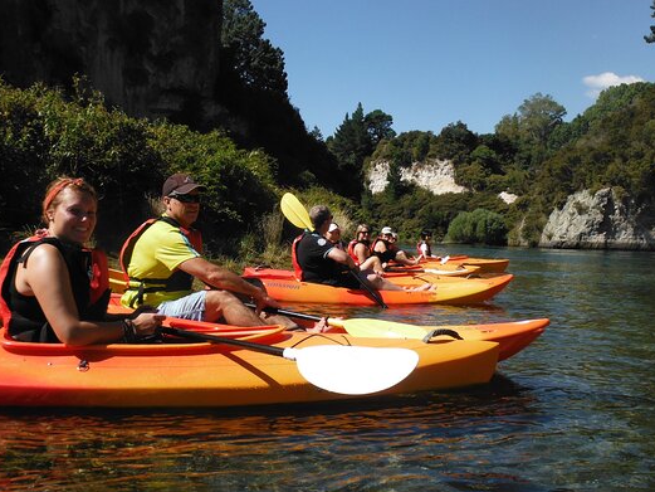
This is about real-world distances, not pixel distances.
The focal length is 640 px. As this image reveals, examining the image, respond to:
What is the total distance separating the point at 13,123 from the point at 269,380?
7763 millimetres

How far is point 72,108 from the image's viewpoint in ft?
38.1

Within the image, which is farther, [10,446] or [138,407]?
[138,407]

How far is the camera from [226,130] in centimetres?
2926

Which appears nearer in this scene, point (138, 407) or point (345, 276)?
point (138, 407)

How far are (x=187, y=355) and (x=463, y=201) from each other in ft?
235

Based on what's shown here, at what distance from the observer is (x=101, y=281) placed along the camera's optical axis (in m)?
3.94

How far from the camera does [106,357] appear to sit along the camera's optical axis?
4021 millimetres

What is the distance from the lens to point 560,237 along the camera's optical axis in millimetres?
49500

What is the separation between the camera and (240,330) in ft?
14.8

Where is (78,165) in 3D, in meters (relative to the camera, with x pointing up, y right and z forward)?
(1.35, -4.16, 10.63)

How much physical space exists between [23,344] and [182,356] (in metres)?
0.99

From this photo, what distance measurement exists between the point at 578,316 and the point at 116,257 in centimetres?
694

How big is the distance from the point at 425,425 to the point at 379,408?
0.44 meters

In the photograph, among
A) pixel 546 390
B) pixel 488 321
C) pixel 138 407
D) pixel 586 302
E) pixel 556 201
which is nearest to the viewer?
pixel 138 407

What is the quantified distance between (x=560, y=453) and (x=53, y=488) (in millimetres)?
2497

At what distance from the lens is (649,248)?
153 ft

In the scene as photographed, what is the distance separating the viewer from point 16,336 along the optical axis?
402 centimetres

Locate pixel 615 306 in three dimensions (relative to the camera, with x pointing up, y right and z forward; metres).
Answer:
(-0.94, 4.49, 10.20)

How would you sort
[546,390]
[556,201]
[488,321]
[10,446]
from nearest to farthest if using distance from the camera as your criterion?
[10,446], [546,390], [488,321], [556,201]

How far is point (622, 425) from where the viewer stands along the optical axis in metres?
3.95

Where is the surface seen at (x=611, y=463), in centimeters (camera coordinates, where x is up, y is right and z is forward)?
(-110, 143, 329)
